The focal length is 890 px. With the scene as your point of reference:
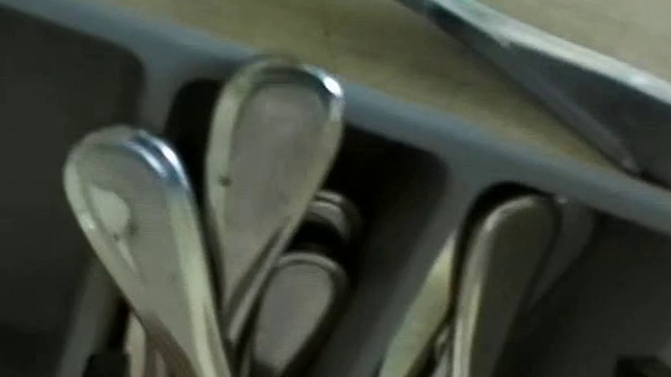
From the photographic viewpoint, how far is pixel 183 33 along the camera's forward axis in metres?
0.174

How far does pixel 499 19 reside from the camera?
0.213m

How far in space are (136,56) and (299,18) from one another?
53mm

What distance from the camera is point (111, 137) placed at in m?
0.177

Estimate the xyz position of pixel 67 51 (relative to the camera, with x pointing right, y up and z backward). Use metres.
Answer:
(-0.065, 0.034, -0.213)

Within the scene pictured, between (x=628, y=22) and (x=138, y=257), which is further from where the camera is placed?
(x=628, y=22)

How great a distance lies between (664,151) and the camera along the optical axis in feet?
0.760

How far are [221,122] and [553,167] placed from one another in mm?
67

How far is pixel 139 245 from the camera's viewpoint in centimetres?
18.7

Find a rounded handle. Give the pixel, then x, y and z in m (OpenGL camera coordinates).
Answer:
(276, 129), at (-0.012, 0.012, -0.179)

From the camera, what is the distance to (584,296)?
0.238m

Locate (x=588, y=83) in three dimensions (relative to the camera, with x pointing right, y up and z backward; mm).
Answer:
(58, 24, -223)

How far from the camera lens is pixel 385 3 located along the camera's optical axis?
21.6 centimetres

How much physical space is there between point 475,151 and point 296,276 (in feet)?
0.185

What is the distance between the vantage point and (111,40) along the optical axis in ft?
0.562

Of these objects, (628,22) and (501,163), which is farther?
(628,22)

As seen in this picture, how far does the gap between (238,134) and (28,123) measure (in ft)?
0.239

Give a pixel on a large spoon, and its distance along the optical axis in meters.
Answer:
[602, 98], 0.225 meters
